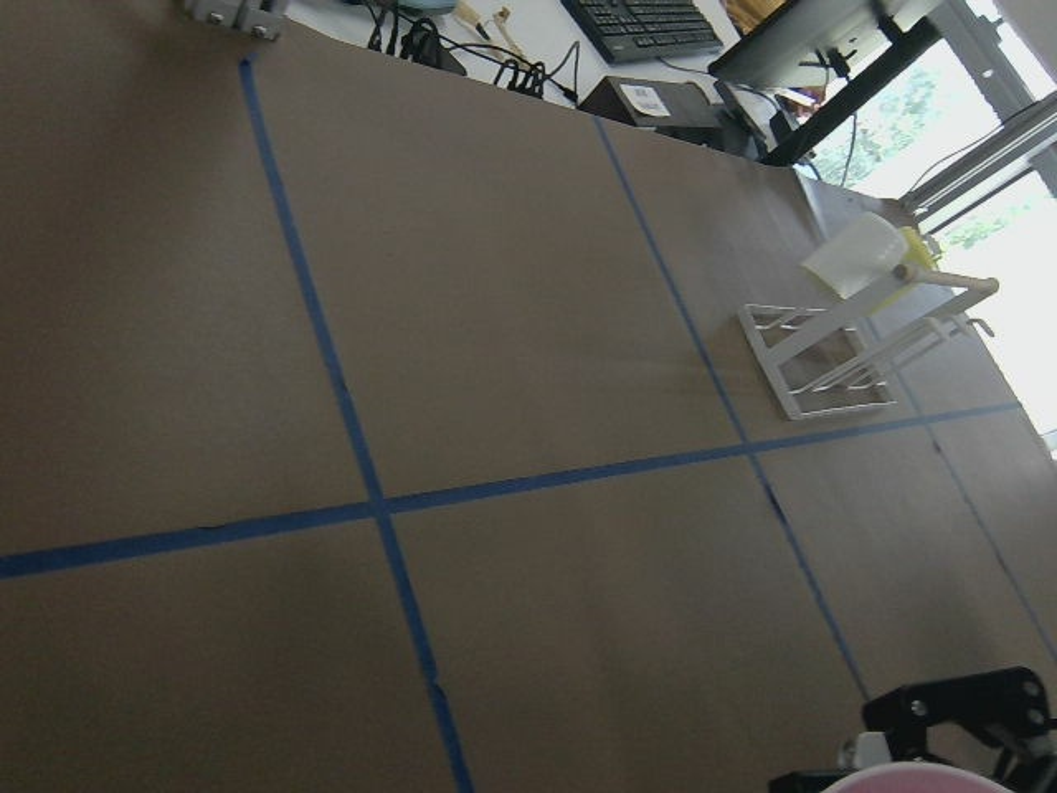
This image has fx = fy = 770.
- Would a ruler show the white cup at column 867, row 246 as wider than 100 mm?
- no
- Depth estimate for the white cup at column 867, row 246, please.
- It's about 739 mm away.
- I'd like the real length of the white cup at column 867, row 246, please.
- Approximately 83 mm.
